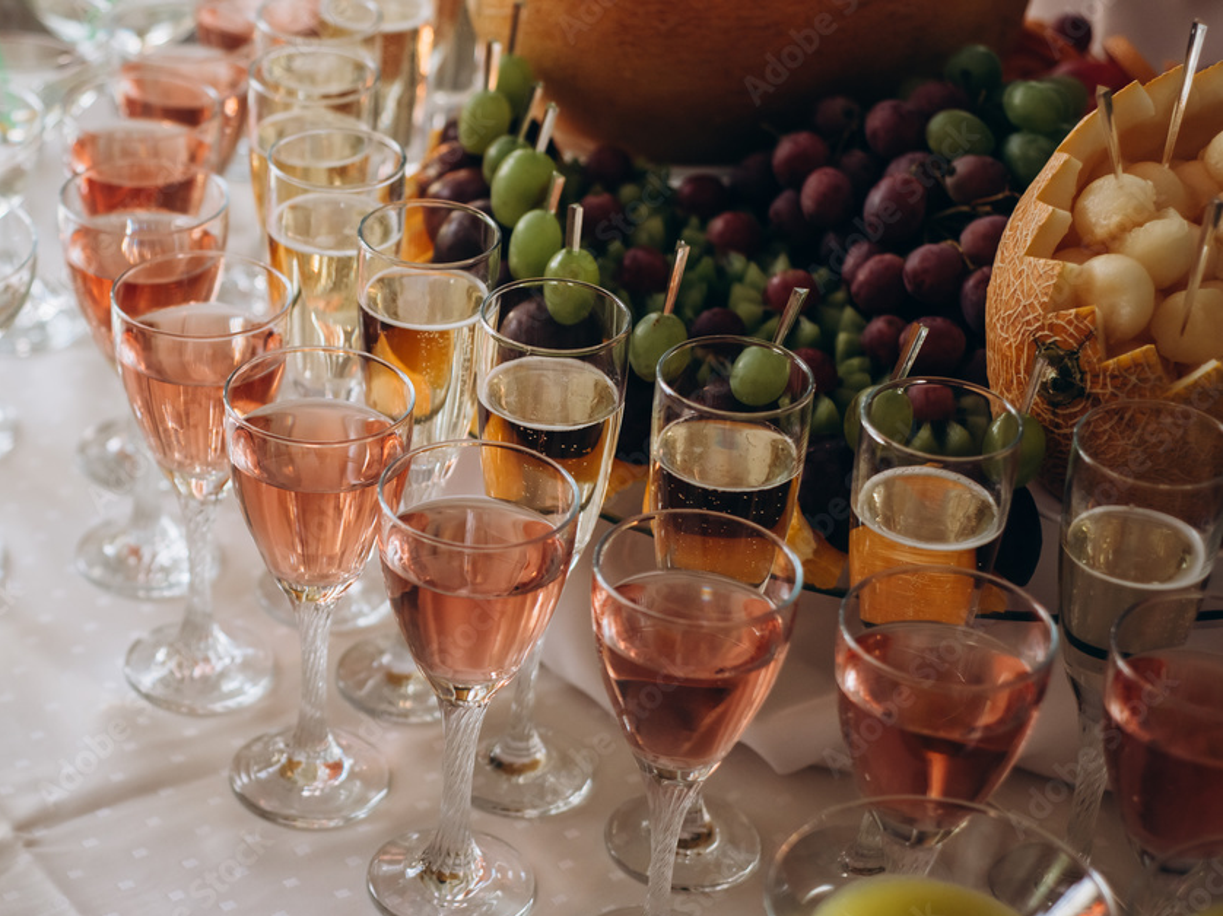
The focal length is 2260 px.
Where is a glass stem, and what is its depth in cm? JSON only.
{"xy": [457, 804], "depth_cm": 72.0}
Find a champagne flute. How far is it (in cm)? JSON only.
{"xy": [736, 484], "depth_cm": 69.4}
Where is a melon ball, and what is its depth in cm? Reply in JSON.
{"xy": [1117, 295], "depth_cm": 70.6}
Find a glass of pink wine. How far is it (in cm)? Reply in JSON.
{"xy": [467, 649], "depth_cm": 65.3}
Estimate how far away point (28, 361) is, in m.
0.987
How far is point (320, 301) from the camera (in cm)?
81.8
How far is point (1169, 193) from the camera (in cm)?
73.0
